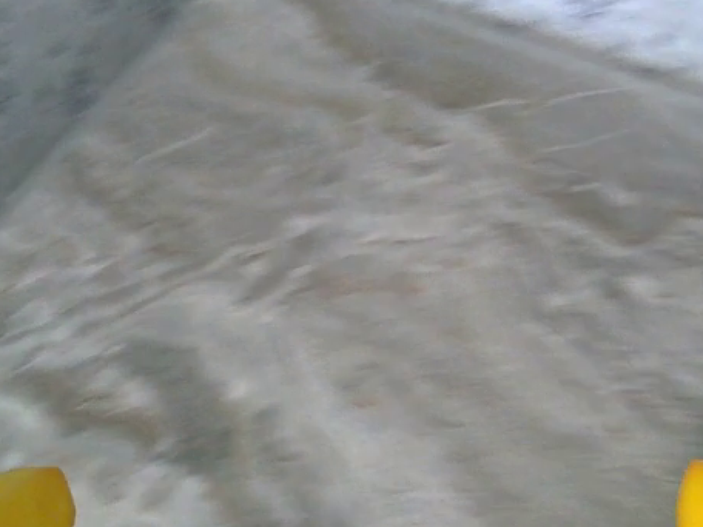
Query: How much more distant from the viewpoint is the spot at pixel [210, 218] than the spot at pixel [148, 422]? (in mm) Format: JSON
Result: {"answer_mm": 63}
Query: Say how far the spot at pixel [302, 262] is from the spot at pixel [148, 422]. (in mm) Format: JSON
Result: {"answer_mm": 122}
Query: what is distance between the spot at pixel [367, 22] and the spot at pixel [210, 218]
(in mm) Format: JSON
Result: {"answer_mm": 208}
